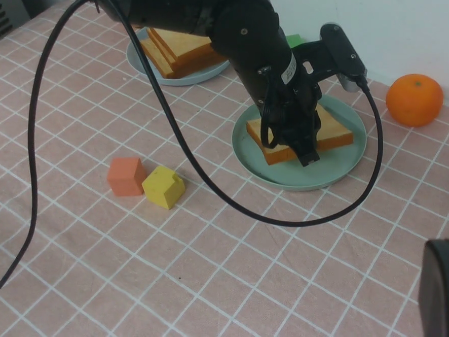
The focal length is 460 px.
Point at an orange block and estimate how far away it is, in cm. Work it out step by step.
Pixel: (126, 173)
Edges: (107, 176), (146, 176)
Apparent span = 146 - 107 = 39 px
True span ≈ 4.9 cm
Depth = focal length · true span / apparent span = 460 · 4.9 / 39 = 57.8 cm
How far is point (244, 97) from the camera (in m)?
0.73
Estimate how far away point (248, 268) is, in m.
0.53
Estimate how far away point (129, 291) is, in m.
0.51
